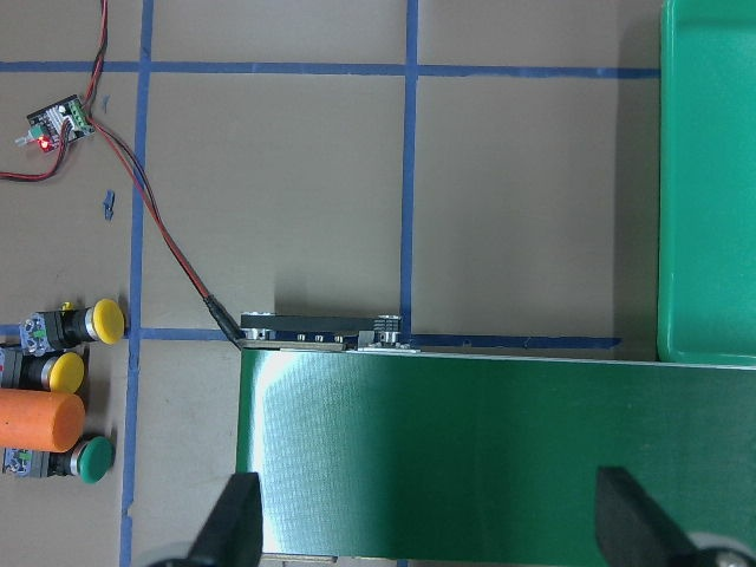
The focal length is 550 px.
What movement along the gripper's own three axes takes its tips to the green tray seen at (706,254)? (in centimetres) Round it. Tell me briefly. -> Estimate: 27cm right, 5cm up and 33cm forward.
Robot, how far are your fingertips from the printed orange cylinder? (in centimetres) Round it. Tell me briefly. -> Around 38cm to the printed orange cylinder.
